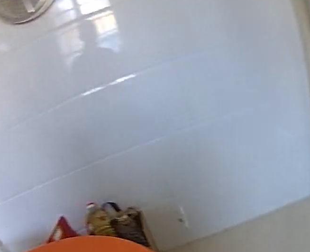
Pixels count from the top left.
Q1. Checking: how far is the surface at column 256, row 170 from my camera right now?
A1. 135 cm

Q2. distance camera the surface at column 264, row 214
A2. 143 cm

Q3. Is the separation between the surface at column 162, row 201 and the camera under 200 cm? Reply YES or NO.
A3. YES

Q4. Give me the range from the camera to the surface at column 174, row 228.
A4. 138 cm

